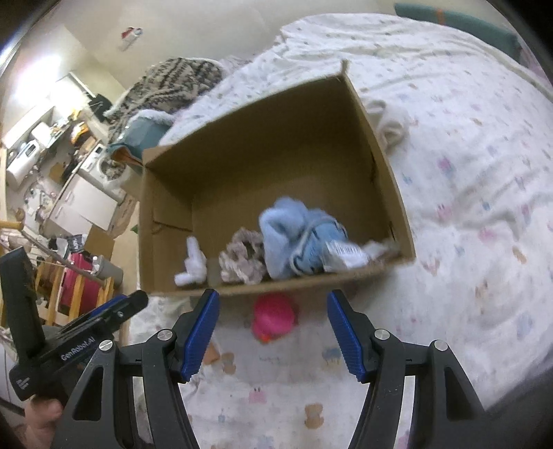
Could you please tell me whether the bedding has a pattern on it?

Yes, the pale bedding has a small scattered pattern.

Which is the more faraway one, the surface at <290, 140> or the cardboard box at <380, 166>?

surface at <290, 140>

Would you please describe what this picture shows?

Black gripper fingers reach toward an open brown box holding a few soft-looking items on a pale patterned bed, with a pink object lying in front of it and a cluttered room in the background.

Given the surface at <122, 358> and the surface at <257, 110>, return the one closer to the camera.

surface at <122, 358>

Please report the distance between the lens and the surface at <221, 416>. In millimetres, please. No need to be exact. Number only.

179

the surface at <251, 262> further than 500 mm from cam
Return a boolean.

False

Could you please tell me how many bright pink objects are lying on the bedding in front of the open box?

Just one.

